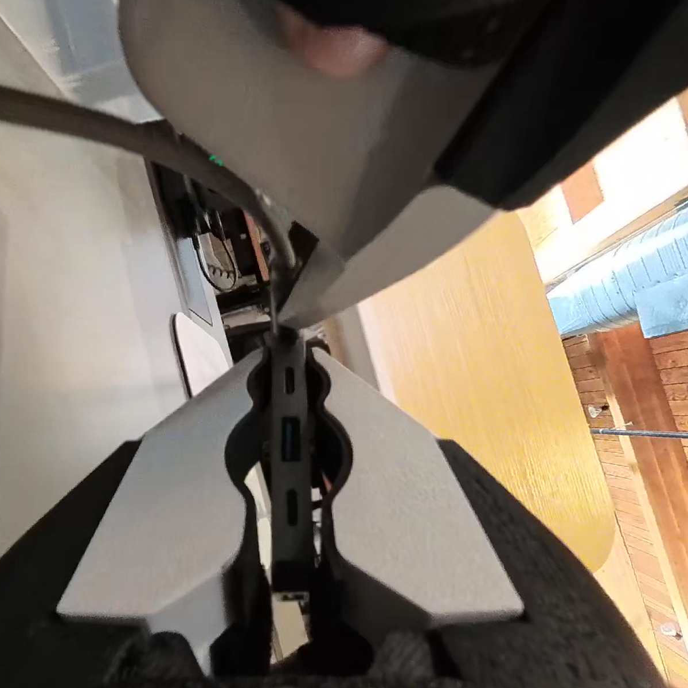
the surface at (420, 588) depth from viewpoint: 0.06 metres
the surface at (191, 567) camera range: 0.06 metres
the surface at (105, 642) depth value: 0.05 metres
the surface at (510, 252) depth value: 0.44 metres
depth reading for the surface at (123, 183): 0.32 metres
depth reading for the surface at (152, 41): 0.06 metres
